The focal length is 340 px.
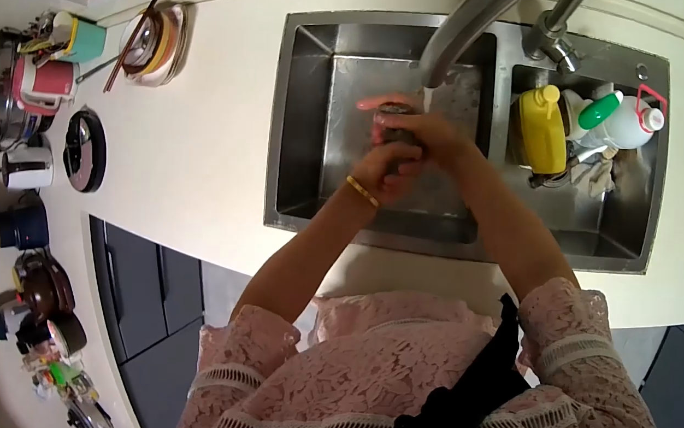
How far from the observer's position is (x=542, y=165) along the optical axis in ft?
1.58

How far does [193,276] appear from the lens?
64.43 inches

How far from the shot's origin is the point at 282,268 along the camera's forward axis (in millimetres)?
392

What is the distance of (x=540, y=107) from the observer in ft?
1.51

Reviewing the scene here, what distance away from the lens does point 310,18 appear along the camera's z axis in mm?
557

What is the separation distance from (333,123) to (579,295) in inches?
26.24

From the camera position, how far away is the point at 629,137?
16.25 inches

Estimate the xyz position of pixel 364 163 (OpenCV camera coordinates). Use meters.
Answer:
(0.028, -0.063, 0.418)

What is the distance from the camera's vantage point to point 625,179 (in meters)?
0.58

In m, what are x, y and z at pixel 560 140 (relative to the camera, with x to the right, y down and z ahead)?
(0.356, -0.112, 0.455)

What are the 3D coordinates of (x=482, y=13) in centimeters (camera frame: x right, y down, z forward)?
(8.1, -11.7, 15.9)

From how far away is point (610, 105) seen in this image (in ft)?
1.27

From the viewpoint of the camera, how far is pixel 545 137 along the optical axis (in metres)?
0.46
